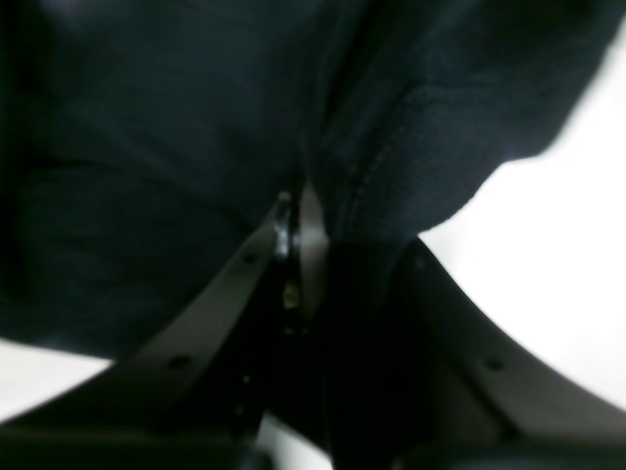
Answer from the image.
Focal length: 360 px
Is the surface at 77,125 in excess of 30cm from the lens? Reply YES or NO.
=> NO
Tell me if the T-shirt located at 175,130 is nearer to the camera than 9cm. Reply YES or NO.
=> NO
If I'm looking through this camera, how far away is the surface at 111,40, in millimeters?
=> Approximately 161mm.
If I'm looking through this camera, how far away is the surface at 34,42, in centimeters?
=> 15.9cm.
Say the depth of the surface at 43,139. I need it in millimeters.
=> About 164mm from the camera.
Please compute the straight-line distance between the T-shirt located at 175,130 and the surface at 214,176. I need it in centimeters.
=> Around 2.6cm, point to point.
